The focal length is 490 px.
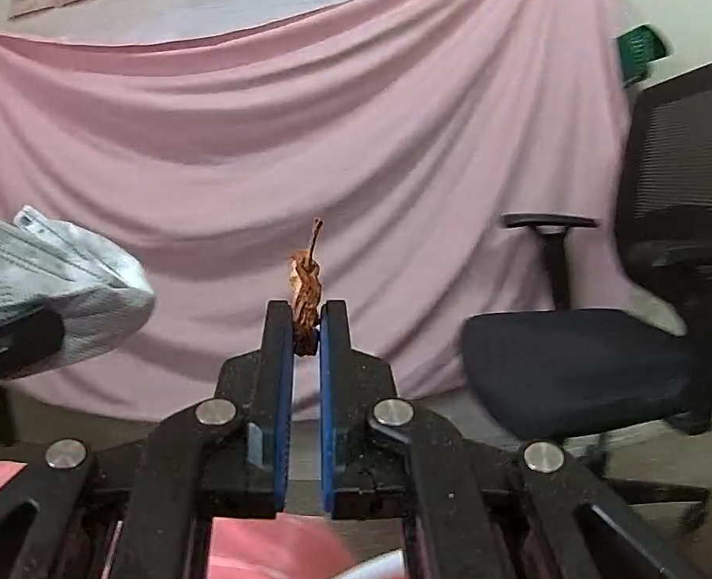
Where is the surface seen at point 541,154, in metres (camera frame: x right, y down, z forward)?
(0.434, -0.294, 1.029)

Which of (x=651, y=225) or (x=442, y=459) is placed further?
(x=651, y=225)

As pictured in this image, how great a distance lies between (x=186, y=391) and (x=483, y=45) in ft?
3.572

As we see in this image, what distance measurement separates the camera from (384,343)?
1.086 meters

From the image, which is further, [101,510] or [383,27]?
[383,27]

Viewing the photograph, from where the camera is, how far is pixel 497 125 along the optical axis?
1.027 metres

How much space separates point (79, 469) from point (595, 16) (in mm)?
1300

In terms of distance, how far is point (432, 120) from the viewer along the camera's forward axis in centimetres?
102.2

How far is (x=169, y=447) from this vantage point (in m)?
0.070

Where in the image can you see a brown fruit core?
[305,291]

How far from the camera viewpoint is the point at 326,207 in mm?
1049

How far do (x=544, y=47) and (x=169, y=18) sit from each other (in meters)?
0.947

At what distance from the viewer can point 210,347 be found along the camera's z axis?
1.088 meters

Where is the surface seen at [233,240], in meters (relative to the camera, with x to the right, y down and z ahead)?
(-0.273, -0.106, 1.054)

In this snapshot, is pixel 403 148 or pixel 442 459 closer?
pixel 442 459

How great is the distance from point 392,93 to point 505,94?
0.877 ft

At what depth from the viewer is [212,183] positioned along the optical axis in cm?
105.2

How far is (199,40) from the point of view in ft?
3.230
